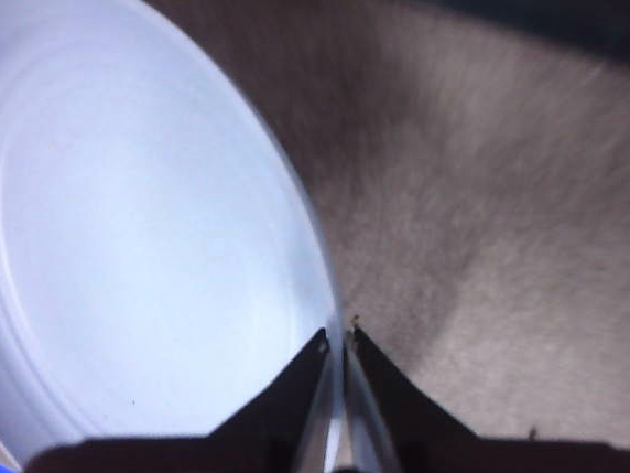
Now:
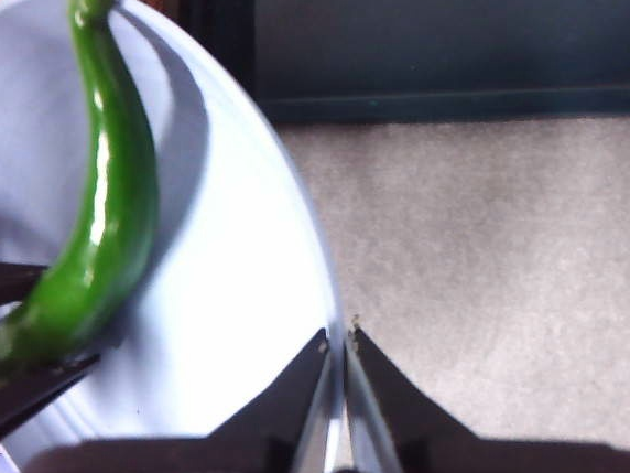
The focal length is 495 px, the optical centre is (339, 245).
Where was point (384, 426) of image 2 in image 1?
on the gripper
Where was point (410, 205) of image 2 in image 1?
[293, 100]
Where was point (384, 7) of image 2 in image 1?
out of view
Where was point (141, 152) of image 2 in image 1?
out of view
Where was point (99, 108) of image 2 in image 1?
out of view
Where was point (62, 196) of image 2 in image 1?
out of view
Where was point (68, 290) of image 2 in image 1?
out of view
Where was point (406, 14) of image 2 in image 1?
out of view
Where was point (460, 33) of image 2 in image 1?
out of view
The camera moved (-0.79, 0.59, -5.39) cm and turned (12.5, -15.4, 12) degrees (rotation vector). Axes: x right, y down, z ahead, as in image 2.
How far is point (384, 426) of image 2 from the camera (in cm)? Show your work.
In image 1: it moves with the camera, so can't triangulate
Estimated depth ≈ 8.3 cm
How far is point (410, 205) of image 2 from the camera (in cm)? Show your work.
In image 1: (293, 100)
Lens distortion: small
With the camera's turn undone = (293, 100) rotated by (-12.5, 15.4, -12) degrees = (409, 210)
Disparity in y = 210 - 205 = 5 px, too small to triangulate
Estimated depth ≈ 23.3 cm
